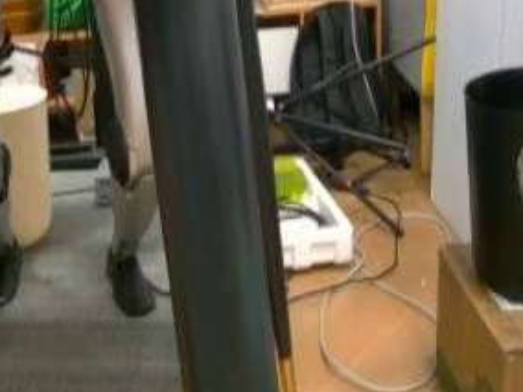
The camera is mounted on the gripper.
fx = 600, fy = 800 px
is the camera less than 0.6 m away from the table leg at pixel (190, 146)
Write 1 for yes and 0 for no. Answer: 1
Estimate depth: the point at (396, 181). Answer: Around 1.98 m
At what distance from the camera does the point at (129, 141) appear? Answer: Around 0.99 m
Is the camera closer to the point at (80, 96) than to the point at (448, 385)? Write 1 for yes and 0 for no. Answer: 0
distance camera the point at (510, 302) Answer: Around 1.00 m
Need depth of the point at (496, 56) from the camera. Answer: Around 1.35 m
